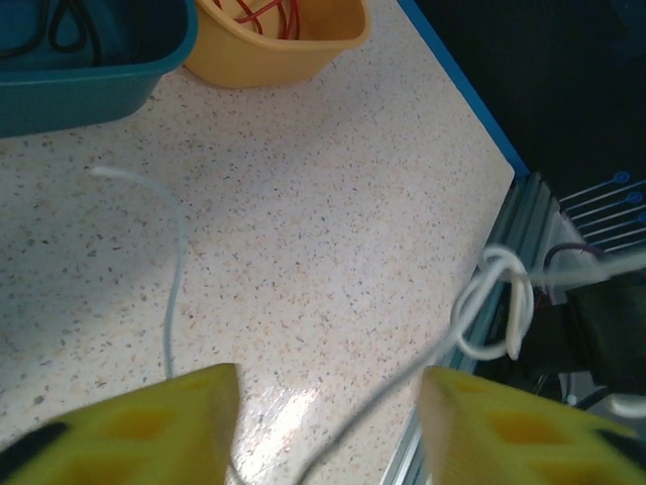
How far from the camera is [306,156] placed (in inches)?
12.46

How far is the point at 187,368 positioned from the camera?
0.698 ft

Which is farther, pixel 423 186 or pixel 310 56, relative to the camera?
pixel 423 186

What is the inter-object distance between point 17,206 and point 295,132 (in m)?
0.194

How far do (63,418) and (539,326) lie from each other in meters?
0.375

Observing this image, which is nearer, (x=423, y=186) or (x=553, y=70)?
(x=423, y=186)

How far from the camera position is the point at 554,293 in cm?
49.7

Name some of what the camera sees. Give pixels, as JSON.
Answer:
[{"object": "white cable", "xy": [178, 265]}]

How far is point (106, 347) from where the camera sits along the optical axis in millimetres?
193

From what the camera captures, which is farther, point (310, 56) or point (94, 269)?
point (310, 56)

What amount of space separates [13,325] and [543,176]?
65.2 centimetres

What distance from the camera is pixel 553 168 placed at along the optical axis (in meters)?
0.584

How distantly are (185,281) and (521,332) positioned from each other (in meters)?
0.304

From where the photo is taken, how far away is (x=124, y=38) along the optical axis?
0.794 feet

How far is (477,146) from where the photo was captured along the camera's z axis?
50.6cm

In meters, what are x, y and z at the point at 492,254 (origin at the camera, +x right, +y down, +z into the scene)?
(0.189, 0.014, 0.437)

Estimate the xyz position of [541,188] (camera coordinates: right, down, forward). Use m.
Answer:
(0.330, -0.081, 0.589)

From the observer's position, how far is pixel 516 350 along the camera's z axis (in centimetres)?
36.1
